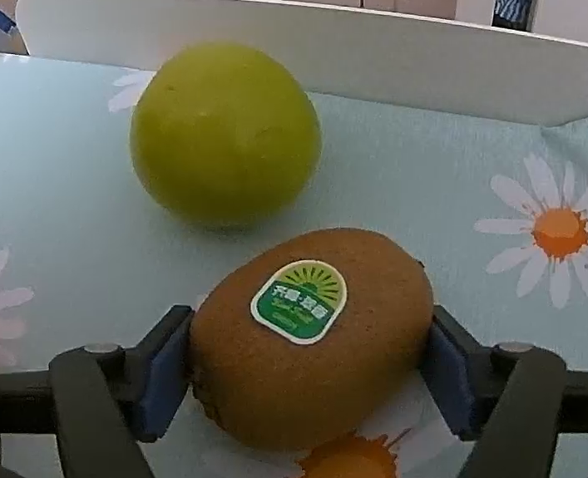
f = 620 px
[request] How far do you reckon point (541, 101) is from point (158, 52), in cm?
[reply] 14.4 centimeters
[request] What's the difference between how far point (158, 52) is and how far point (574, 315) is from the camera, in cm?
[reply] 6.1 centimeters
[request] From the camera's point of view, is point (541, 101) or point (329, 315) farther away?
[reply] point (541, 101)
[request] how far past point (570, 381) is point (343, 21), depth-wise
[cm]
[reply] 10.6 centimeters
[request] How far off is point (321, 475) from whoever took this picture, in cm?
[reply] 15.0 centimeters
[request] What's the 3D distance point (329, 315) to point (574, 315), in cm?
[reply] 8.8 centimeters
